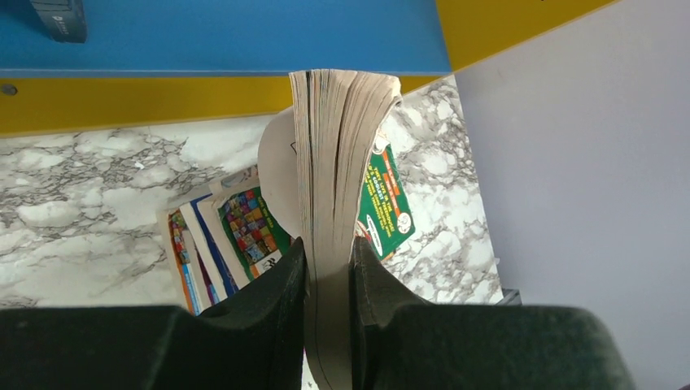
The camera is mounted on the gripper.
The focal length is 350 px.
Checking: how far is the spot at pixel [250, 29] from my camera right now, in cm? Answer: Around 29.1 centimetres.
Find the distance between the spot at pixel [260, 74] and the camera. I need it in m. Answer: Around 0.302 metres.
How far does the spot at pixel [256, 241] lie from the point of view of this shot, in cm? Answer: Around 26.8 centimetres.
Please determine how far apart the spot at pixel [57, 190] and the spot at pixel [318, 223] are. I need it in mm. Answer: Around 313 millimetres.
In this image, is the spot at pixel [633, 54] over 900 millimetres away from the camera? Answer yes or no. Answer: No.
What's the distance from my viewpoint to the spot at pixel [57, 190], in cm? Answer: Around 30.8 centimetres.
